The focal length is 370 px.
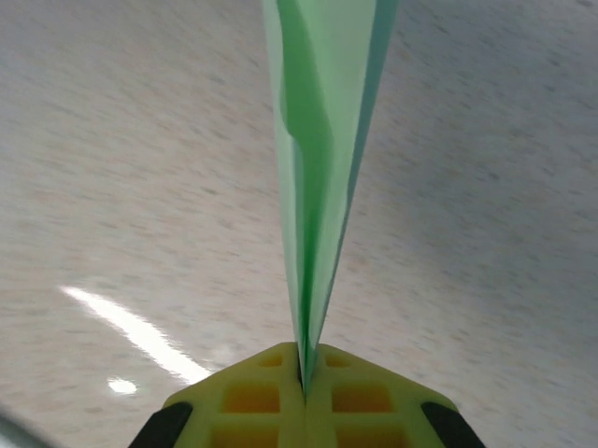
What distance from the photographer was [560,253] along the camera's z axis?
227 mm

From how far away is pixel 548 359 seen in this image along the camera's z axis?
22.3 centimetres

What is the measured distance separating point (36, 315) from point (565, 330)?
0.338 metres

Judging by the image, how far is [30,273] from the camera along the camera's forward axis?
0.788 ft

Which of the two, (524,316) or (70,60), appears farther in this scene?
(70,60)

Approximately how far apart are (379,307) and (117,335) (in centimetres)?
17.0

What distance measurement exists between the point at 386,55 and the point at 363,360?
0.220 m

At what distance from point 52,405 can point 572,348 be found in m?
0.330

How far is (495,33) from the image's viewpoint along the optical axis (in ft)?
0.783

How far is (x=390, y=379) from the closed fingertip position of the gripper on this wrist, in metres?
0.028

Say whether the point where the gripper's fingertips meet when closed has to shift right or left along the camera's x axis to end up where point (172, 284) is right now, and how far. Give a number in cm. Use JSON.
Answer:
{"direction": "left", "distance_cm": 8.4}

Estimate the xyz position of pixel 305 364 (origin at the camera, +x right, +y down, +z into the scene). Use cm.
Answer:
(0.1, 2.7, 7.3)

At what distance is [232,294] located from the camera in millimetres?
234

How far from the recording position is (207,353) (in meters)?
0.232

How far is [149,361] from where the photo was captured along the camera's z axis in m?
0.233

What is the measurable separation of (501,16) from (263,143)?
0.585 ft

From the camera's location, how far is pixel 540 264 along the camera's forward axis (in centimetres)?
22.8

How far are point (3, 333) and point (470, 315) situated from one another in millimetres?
302

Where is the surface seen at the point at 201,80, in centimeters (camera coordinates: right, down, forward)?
(-6.7, -9.9, 24.5)

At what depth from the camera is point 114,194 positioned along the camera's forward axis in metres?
0.242

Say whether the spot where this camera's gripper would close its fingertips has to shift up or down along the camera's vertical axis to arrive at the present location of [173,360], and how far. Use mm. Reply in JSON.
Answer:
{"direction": "down", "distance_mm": 50}

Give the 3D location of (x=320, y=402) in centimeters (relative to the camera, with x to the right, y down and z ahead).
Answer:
(0.3, 3.1, 6.3)

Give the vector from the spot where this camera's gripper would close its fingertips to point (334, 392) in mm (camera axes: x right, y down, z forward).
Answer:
(5, -3, -23)
